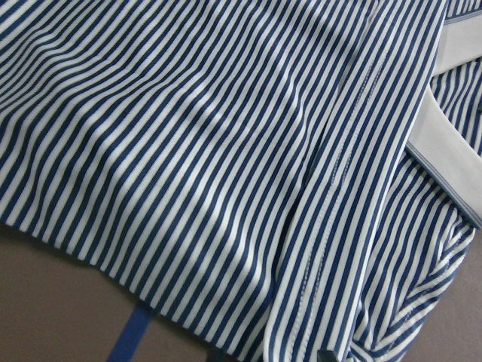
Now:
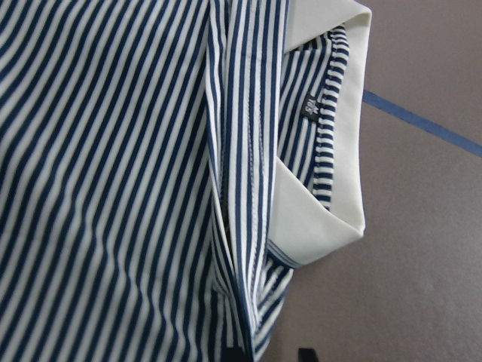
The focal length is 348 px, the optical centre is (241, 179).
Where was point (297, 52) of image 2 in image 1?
[473, 63]
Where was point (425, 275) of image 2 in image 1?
out of view
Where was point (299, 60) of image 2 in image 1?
[475, 69]
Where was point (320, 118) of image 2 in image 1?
out of view
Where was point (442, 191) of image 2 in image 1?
out of view
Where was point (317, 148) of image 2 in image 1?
out of view
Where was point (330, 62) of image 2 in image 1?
out of view
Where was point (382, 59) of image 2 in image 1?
out of view
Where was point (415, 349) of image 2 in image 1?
out of view
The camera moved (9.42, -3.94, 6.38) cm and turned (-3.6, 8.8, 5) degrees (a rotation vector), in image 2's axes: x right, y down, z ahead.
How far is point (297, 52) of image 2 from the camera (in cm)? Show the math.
Same point in image 1: (473, 63)
Lens distortion: small
With the camera's turn undone = (473, 63) rotated by (3.6, -8.8, -5) degrees = (396, 32)
Shift in x = 396 − 297 = 99 px
Pixels from centre = 396 − 241 = 155 px
Depth = (focal length × move right − pixels from centre × move ahead) / shift = (348 × 9.42 − 155 × 6.38) / 99 = (3278.16 − 988.9) / 99 = 2289.26 / 99 = 23.1 cm
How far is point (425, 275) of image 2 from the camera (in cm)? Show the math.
Same point in image 1: out of view, so can't triangulate
Estimated depth ≈ 21.2 cm
